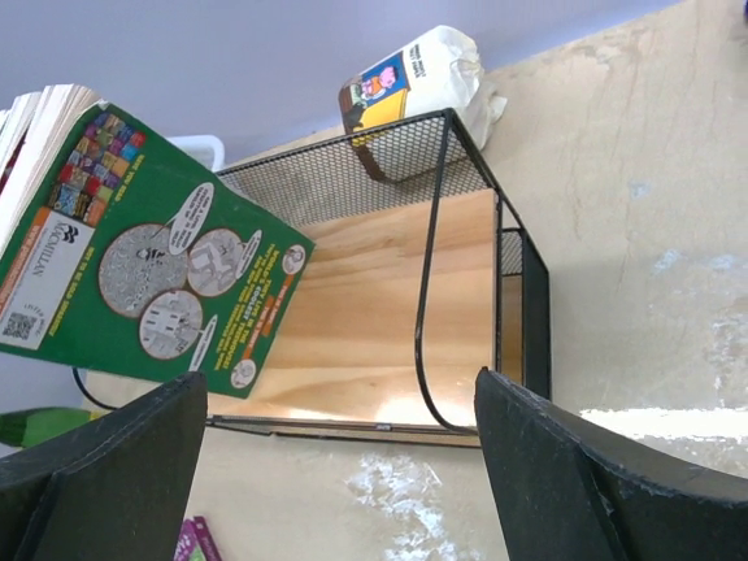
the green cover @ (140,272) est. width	128 mm
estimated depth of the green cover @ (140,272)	284 mm
